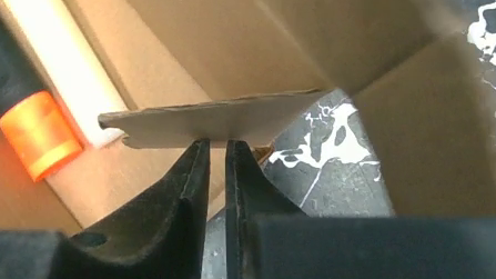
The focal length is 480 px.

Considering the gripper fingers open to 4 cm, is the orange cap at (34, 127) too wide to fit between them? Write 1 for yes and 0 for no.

0

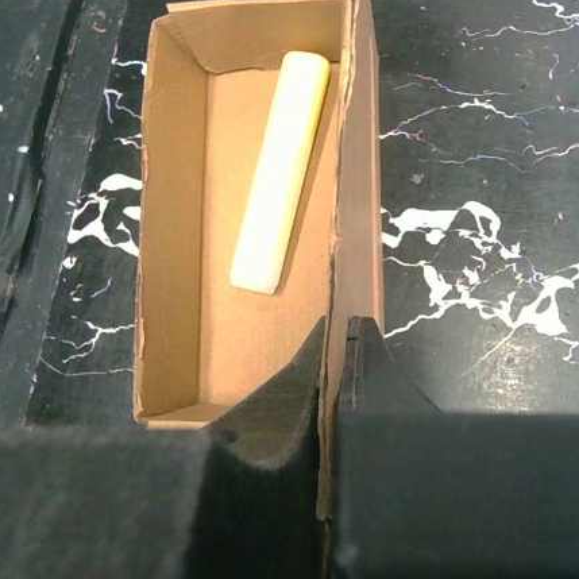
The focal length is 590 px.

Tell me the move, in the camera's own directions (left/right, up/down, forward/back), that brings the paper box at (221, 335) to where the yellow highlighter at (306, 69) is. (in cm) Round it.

Right 4 cm; up 13 cm; back 0 cm.

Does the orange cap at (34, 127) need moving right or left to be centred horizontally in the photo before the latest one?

Right.

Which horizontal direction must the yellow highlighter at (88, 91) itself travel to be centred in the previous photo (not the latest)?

Right.

